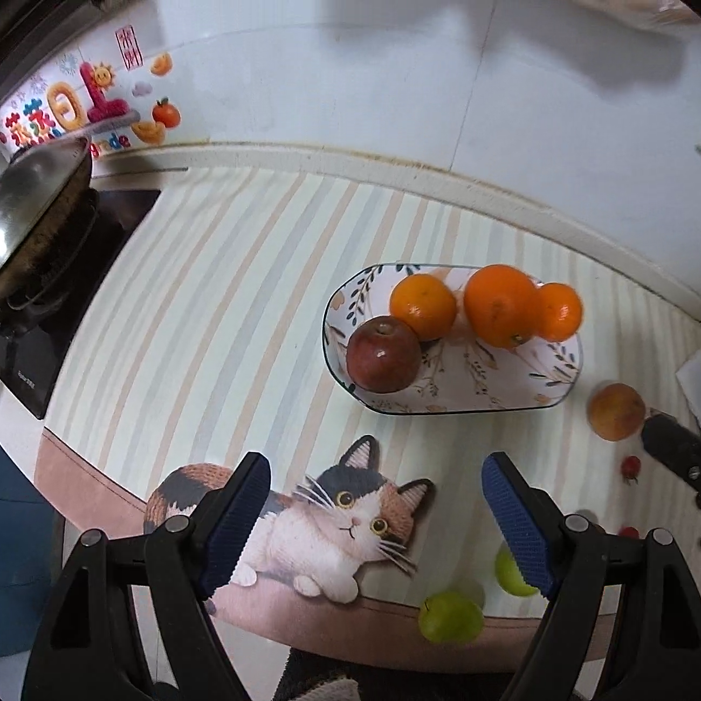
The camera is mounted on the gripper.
Operator: Counting the dark red apple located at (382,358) and the small brownish round fruit located at (616,410), how many lie further right in the image than the small brownish round fruit located at (616,410): none or one? Answer in JSON.
Robot: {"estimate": "none"}
Operator: To find the dark red apple in the image after spotting the small brownish round fruit located at (616,410), should I look left or right? Answer in JSON.
Robot: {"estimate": "left"}
